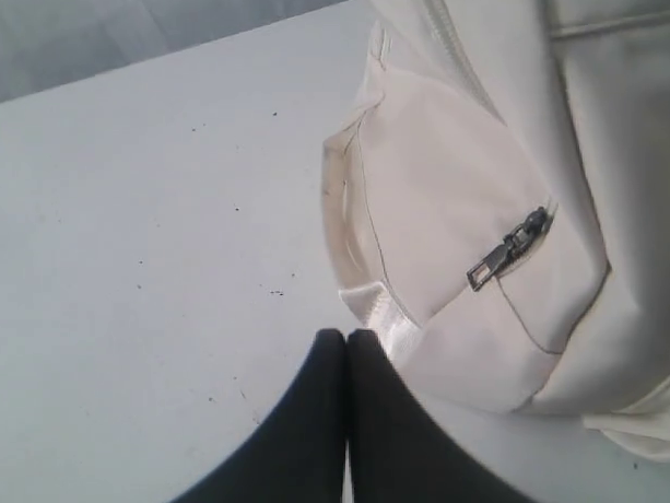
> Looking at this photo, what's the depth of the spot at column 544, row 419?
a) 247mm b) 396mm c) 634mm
a
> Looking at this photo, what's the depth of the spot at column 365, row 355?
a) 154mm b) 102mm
b
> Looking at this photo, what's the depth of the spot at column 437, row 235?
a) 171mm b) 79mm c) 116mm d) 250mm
d
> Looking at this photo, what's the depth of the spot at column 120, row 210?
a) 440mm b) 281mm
a
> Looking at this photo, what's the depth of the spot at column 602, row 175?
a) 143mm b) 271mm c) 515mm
a
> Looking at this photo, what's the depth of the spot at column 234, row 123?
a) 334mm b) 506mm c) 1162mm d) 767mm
b
